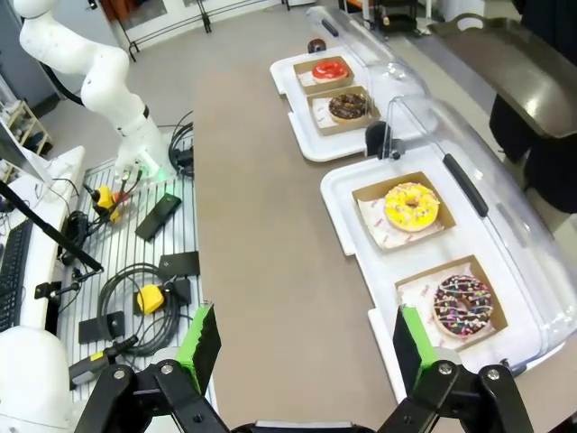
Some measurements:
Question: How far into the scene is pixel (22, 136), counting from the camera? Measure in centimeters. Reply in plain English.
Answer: The distance between the lens and pixel (22, 136) is 223.9 centimetres.

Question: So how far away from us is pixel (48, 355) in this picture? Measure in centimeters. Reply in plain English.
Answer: The camera is separated from pixel (48, 355) by 29.7 centimetres.

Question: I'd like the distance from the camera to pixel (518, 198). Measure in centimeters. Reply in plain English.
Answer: The camera sees pixel (518, 198) at a depth of 36.6 centimetres.

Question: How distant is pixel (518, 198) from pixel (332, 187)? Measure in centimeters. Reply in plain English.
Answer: The straight-line distance between pixel (332, 187) and pixel (518, 198) is 33.0 centimetres.

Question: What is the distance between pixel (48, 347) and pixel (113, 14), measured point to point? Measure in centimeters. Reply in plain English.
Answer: The direct distance between pixel (48, 347) and pixel (113, 14) works out to 431.9 centimetres.

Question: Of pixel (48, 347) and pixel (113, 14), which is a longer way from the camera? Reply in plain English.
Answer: Of pixel (48, 347) and pixel (113, 14), the camera is farther from pixel (113, 14).

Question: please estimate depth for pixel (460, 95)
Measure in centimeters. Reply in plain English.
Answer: Pixel (460, 95) is at a depth of 205.1 centimetres.

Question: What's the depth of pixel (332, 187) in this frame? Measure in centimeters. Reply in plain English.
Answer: Looking through the camera, pixel (332, 187) is about 59.8 centimetres away.

